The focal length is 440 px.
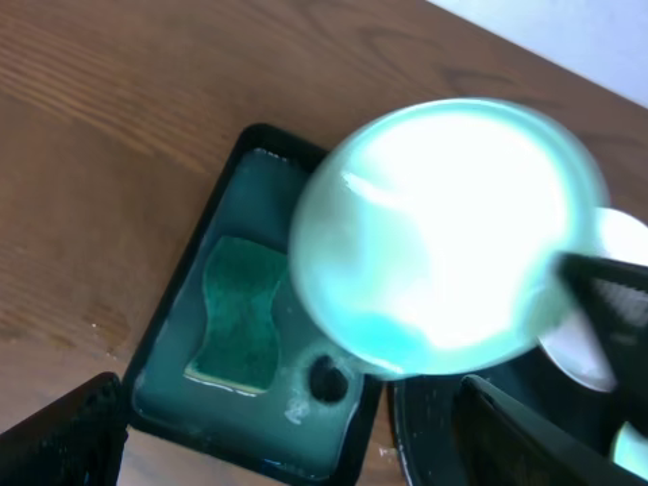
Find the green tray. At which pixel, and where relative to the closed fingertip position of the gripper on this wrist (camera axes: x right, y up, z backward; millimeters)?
(247, 138), offset (-63, 131, -310)

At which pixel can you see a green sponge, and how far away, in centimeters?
(239, 311), 35.7 centimeters

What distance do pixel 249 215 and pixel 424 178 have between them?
7.18 inches

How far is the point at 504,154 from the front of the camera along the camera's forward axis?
0.27 meters

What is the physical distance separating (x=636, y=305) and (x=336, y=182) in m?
0.17

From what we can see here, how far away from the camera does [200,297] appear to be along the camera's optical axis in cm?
36.0

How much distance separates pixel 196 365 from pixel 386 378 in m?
0.17

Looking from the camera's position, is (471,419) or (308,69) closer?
(471,419)

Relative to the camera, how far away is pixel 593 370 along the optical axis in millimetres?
453

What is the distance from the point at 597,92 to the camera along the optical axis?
2.003ft

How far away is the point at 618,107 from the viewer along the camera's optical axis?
0.61 m

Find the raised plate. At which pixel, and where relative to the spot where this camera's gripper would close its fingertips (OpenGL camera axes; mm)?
(447,250), offset (84, 29, -182)

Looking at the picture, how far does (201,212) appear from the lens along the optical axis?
39.0 centimetres

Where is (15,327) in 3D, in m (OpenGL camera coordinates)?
(-0.237, -0.065, -0.315)

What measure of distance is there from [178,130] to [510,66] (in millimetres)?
427

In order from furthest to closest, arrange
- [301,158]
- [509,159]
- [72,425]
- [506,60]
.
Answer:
1. [506,60]
2. [301,158]
3. [509,159]
4. [72,425]

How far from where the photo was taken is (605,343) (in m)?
0.25

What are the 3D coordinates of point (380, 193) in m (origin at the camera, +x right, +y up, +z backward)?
(0.033, 0.029, -0.265)

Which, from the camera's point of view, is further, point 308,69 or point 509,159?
point 308,69

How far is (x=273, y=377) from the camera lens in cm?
35.1
